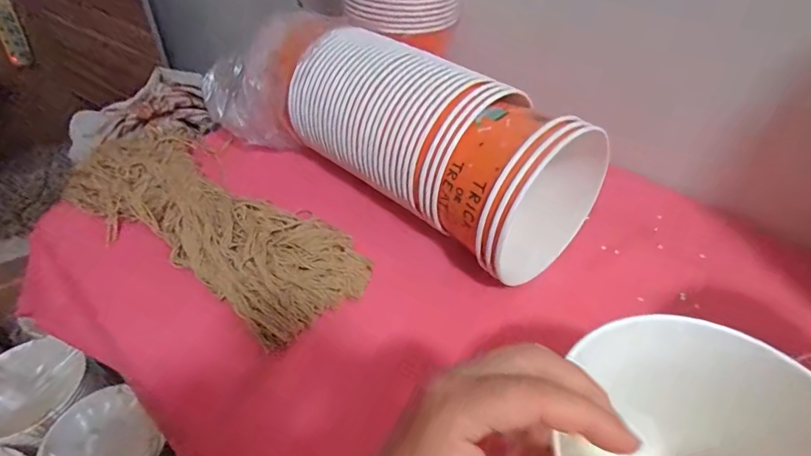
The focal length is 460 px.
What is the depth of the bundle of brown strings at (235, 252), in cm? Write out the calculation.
Edges: (99, 147), (333, 307)
Actual size ≈ 30.0 cm
Size in the image = √((333 − 99)² + (307 − 147)²) = 283 px
Depth = focal length × actual size ÷ size in the image = 460 × 30.0 ÷ 283 = 48.8 cm
